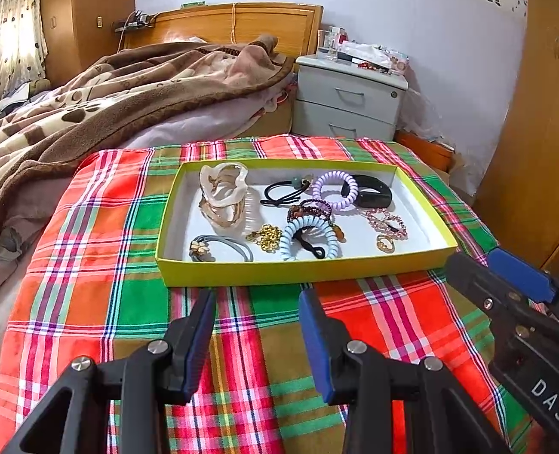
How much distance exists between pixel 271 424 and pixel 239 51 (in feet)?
3.862

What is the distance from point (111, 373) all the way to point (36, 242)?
0.461 metres

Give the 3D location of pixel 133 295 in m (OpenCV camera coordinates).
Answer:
(-0.118, 0.056, 0.188)

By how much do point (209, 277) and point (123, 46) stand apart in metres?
2.123

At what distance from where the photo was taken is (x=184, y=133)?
54.2cm

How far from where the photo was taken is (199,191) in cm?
29.4

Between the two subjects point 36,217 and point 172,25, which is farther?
point 172,25

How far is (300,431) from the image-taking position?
131mm

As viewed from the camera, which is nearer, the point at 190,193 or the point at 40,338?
the point at 40,338

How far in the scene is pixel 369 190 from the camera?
331 millimetres

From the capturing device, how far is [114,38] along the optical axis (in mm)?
1271

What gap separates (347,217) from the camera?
0.284 meters

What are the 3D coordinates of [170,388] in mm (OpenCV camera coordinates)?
(-30, 47, 61)

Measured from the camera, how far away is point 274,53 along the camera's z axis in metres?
0.903

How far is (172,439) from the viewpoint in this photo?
0.378ft

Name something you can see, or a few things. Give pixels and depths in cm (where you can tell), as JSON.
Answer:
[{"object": "gold chain", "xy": [268, 237]}, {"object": "light-blue coil tie", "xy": [309, 239]}, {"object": "plaid cloth", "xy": [87, 275], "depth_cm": 19.1}, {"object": "grey bedside cabinet", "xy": [349, 99], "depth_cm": 83.7}, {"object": "shallow yellow-green box", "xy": [294, 269], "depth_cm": 19.8}, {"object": "brown blanket", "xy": [44, 125], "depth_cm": 51.2}]

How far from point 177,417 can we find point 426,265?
0.248 metres

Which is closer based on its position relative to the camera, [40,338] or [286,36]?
[40,338]
